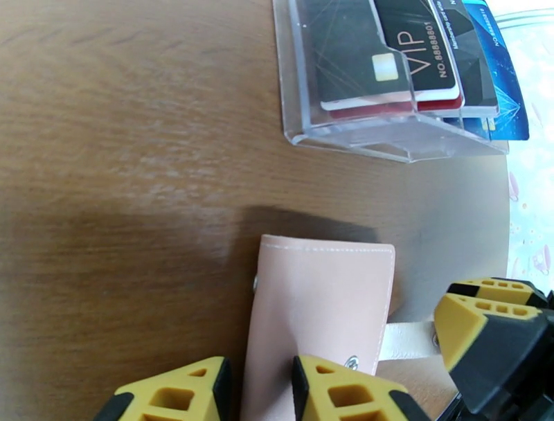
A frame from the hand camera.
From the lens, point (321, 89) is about 10 centimeters away.
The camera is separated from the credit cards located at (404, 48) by 8 centimeters.
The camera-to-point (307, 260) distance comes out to 9 centimeters.
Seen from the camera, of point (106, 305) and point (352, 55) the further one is point (352, 55).
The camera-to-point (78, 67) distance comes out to 6 centimeters.
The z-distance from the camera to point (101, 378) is 7 centimeters.
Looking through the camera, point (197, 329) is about 9 centimeters away.
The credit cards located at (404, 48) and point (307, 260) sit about 8 centimeters from each other.
